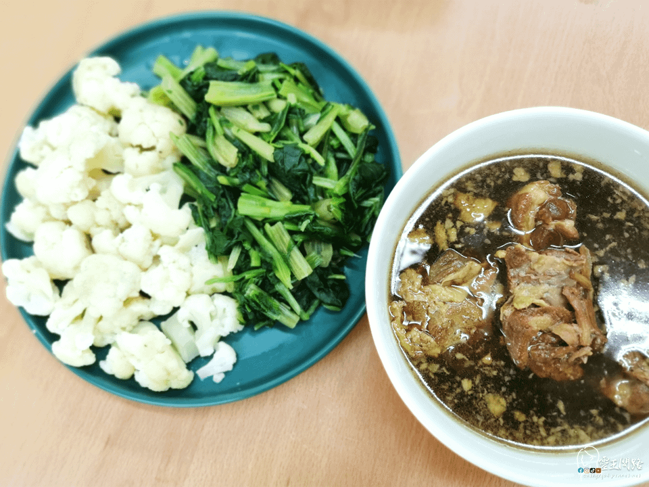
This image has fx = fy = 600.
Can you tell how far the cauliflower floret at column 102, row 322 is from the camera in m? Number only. 0.345
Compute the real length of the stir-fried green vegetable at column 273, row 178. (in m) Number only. 0.168
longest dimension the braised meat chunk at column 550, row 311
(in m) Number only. 0.062
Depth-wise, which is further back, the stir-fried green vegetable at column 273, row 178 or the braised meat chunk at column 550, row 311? stir-fried green vegetable
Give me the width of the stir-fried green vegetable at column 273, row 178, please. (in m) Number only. 0.115
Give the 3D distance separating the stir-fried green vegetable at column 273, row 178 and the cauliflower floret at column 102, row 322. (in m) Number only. 0.130
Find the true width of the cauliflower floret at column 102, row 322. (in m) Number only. 0.058
